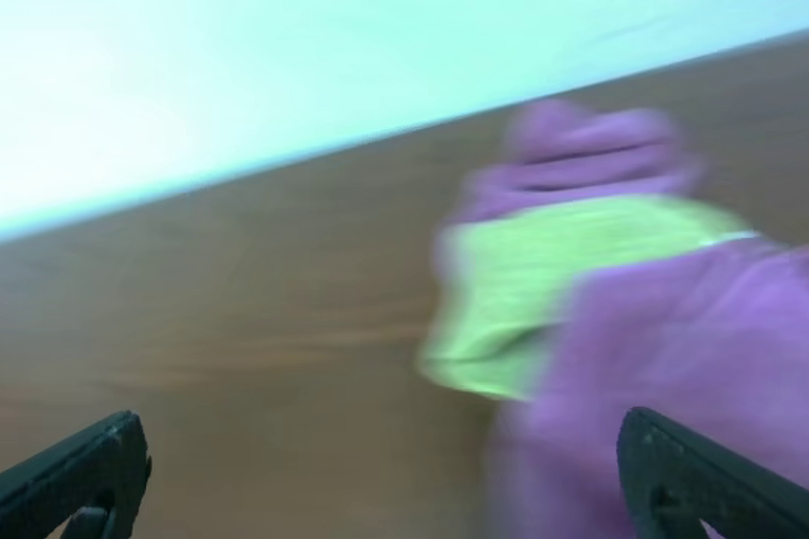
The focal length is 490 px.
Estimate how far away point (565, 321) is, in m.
0.245
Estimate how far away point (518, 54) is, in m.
0.564
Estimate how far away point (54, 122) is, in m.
0.647
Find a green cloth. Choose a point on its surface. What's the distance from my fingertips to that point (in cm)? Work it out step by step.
Where the fingertips would meet: pixel (374, 448), depth ≈ 9.5 cm
Green cloth: pixel (525, 253), depth ≈ 27.2 cm
Forward = object depth − fingertip depth = 27.2 − 9.5 = 17.7 cm
Right of the fingertips ≈ 8.4 cm
Down from the fingertips ≈ -4.3 cm
Total distance = √(forward² + right² + down²) = √(17.7² + 8.4² + (-4.3)²) = 20.1 cm
